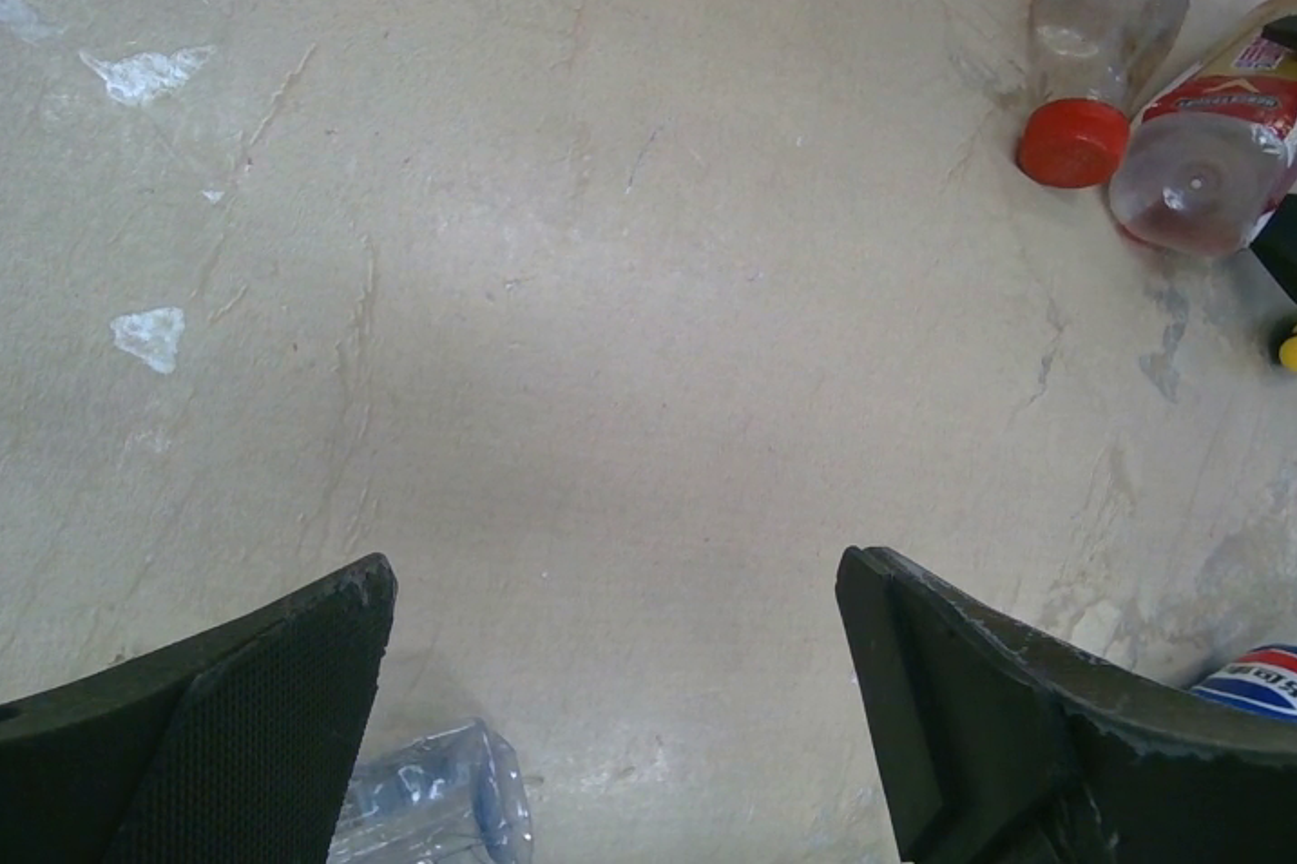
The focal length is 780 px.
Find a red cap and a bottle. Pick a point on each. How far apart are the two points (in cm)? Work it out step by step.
Red cap: pixel (1073, 144), depth: about 32.1 cm
Bottle: pixel (1232, 129), depth: about 31.0 cm
Offset across the image: about 5.9 cm
Depth offset = 32.1 - 31.0 = 1.1 cm
Total distance = sqrt(offset across the image^2 + depth offset^2) = sqrt(5.9^2 + 1.1^2) = 6.0 cm
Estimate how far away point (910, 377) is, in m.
0.311
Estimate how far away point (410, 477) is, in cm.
22.8
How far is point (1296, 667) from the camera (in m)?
0.340
